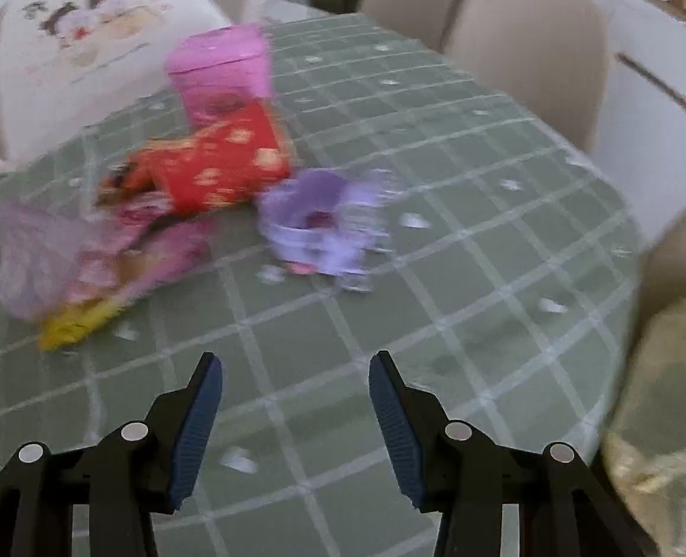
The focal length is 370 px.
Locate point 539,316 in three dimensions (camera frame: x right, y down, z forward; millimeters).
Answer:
(121, 23, 202)

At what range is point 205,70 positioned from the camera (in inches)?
8.82

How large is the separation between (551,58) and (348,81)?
61.4cm

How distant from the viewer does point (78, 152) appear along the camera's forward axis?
308 mm

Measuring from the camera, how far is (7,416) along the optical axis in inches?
6.11

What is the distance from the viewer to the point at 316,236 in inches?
7.42

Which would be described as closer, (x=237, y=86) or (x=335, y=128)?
(x=237, y=86)

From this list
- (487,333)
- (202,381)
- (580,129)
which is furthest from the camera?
(580,129)

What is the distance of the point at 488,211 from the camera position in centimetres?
24.9

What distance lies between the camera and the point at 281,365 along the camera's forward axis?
0.188m

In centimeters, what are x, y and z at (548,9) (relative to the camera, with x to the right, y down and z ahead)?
(48.9, -58.6, 55.7)

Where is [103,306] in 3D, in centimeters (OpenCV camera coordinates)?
(-14.0, 1.7, 18.4)

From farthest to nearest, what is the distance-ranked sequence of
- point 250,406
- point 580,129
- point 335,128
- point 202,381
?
1. point 580,129
2. point 335,128
3. point 250,406
4. point 202,381

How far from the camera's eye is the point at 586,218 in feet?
0.811

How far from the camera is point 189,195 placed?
0.703 ft

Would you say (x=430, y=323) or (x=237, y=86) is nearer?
(x=430, y=323)

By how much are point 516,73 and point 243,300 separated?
0.853m

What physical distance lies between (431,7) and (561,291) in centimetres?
95.3

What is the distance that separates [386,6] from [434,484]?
1242 millimetres

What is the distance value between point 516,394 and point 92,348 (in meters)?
0.251

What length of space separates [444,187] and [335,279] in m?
0.115

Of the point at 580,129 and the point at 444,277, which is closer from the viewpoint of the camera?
the point at 444,277

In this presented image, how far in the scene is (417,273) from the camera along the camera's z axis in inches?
8.67
